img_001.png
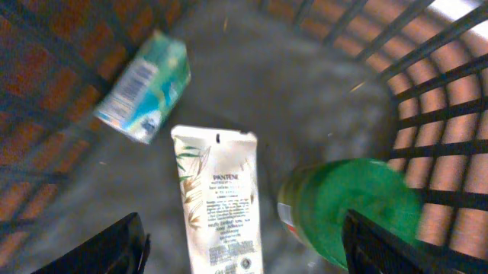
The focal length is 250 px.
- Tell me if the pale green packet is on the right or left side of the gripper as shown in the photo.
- left
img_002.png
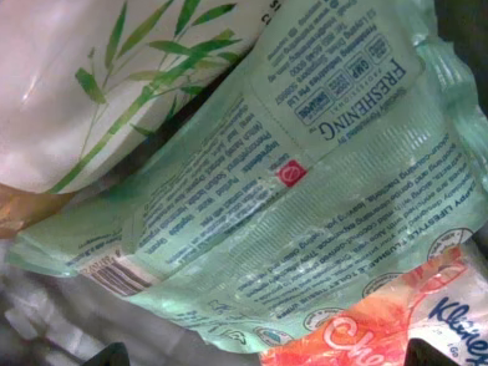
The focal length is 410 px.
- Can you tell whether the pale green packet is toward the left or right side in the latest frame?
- right
